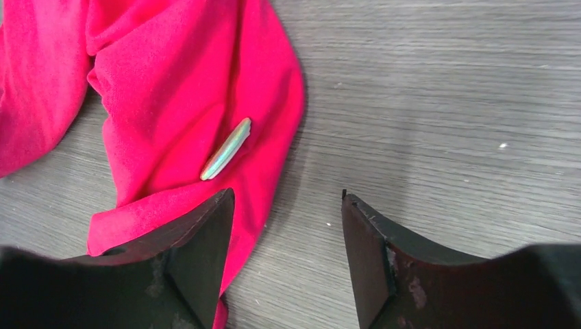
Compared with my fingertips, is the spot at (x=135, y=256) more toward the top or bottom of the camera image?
bottom
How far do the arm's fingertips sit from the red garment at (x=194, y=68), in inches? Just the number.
3.9
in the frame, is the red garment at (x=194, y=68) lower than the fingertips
no
